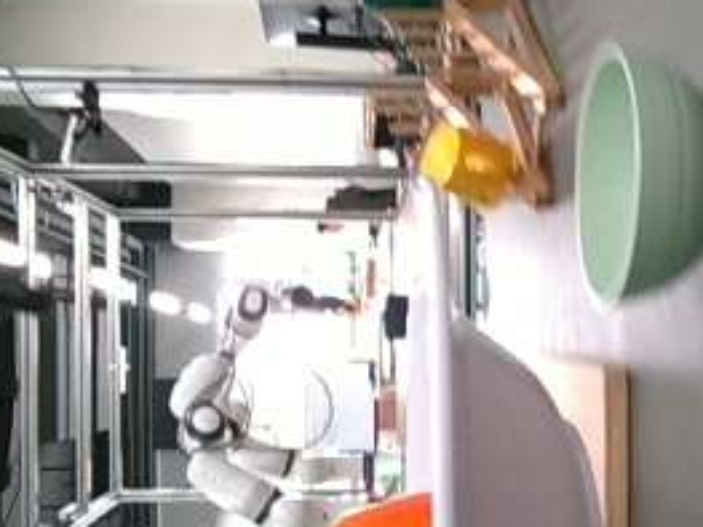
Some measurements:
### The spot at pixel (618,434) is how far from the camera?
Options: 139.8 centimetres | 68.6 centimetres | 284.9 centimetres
68.6 centimetres

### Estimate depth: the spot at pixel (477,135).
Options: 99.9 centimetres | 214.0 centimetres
99.9 centimetres

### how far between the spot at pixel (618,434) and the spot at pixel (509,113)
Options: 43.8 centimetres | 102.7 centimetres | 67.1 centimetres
43.8 centimetres

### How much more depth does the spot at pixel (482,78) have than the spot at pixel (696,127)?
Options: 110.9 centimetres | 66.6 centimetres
66.6 centimetres

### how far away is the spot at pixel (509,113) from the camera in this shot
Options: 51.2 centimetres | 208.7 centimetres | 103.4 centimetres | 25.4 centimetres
103.4 centimetres

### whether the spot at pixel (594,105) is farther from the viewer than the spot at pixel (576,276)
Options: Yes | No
No

